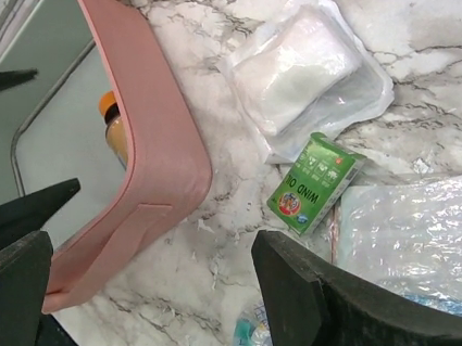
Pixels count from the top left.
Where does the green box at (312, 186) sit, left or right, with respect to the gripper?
right

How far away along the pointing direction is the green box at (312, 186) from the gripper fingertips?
approximately 8.5 centimeters

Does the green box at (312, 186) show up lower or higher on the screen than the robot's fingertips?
higher

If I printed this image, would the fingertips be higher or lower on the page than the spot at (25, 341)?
higher

